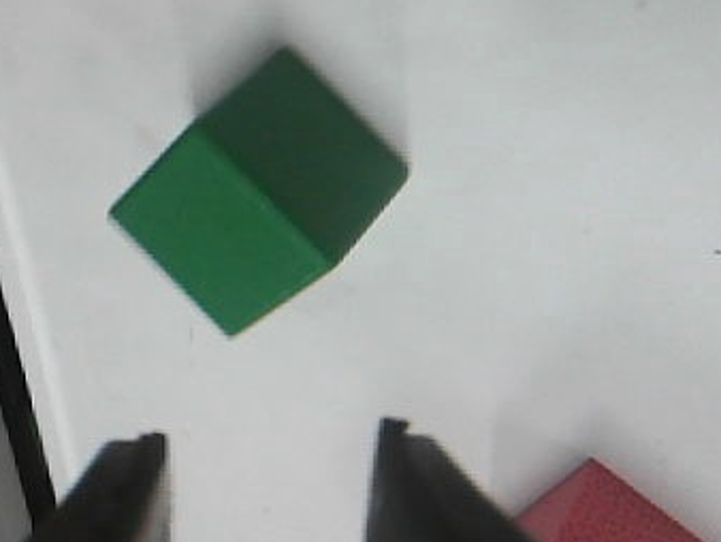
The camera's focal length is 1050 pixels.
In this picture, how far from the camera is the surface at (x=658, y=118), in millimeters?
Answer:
240 mm.
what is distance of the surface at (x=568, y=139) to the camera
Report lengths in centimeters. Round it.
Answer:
25 cm.
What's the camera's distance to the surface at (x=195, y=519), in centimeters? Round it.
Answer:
42 cm.
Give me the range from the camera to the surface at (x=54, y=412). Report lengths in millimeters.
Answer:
424 mm.
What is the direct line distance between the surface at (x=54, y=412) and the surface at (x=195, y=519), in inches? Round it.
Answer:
3 in.
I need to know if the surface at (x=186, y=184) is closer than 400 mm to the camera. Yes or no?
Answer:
Yes.
